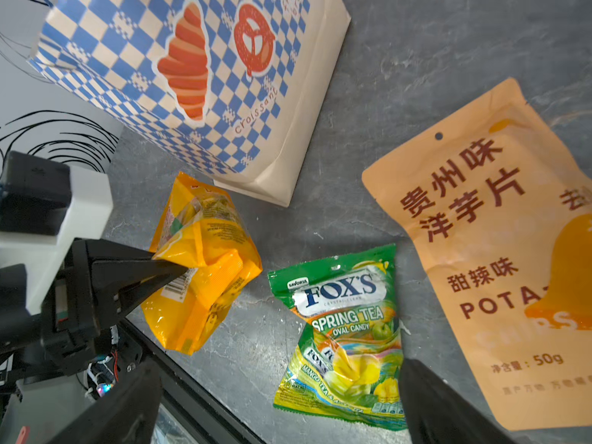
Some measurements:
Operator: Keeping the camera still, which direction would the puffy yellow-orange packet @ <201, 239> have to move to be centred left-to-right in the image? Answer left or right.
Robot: right
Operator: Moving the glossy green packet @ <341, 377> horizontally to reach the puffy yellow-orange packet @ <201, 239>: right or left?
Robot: left
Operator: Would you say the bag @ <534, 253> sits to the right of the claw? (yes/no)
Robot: yes
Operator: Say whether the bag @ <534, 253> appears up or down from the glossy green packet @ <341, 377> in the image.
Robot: up
